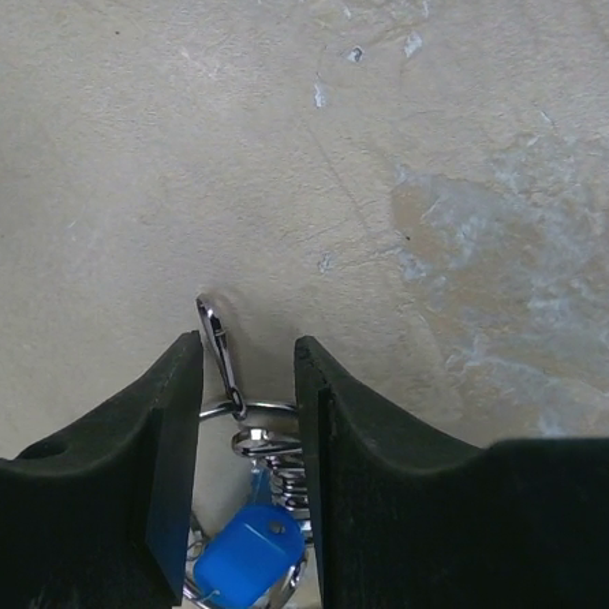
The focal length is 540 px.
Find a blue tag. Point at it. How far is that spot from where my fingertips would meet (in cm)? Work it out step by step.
Where the fingertips would meet: at (241, 345), depth: about 15.0 cm
Blue tag: at (258, 544), depth: about 15.7 cm
Forward = object depth - fingertip depth = 15.7 - 15.0 = 0.7 cm
Right of the fingertips: about 0.5 cm
Down from the fingertips: about 5.9 cm
Straight-line distance = sqrt(forward^2 + right^2 + down^2) = sqrt(0.7^2 + 0.5^2 + 5.9^2) = 6.0 cm
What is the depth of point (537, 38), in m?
0.127
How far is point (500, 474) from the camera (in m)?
0.033
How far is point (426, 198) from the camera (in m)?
0.140
